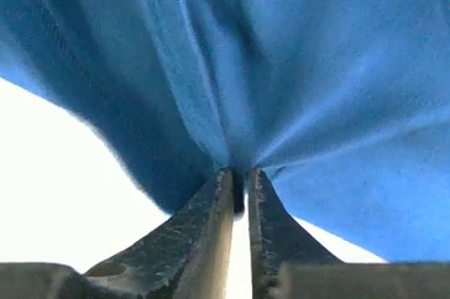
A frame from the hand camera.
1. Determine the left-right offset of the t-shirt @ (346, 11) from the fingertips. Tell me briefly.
I'd say 3.4 cm right.
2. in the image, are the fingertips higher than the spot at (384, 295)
Yes.
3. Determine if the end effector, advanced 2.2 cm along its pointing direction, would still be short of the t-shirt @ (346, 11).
Yes
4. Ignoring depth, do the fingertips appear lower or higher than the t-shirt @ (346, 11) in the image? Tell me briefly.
In the image, the fingertips appear lower than the t-shirt @ (346, 11).
